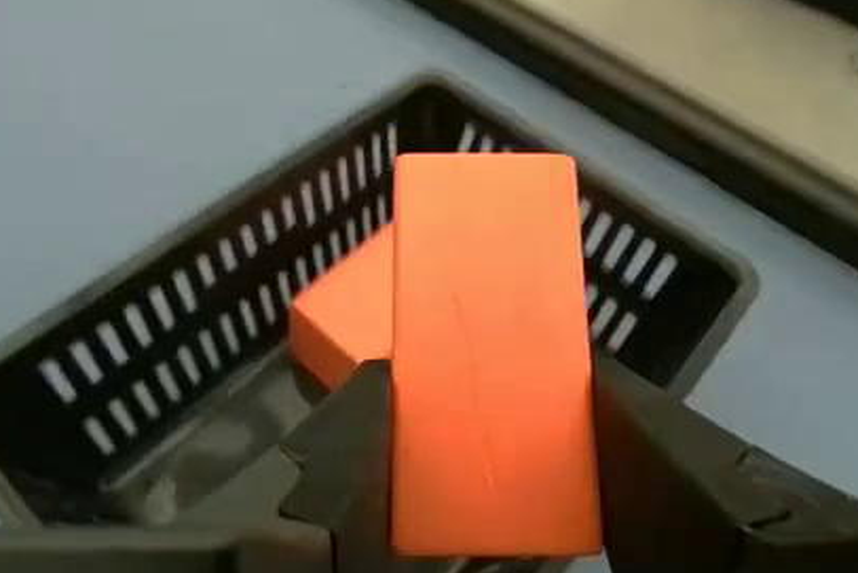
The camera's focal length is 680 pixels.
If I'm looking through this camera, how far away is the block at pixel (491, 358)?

10.0 cm

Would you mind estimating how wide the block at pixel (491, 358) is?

2.9 cm

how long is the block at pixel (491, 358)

6.1 cm

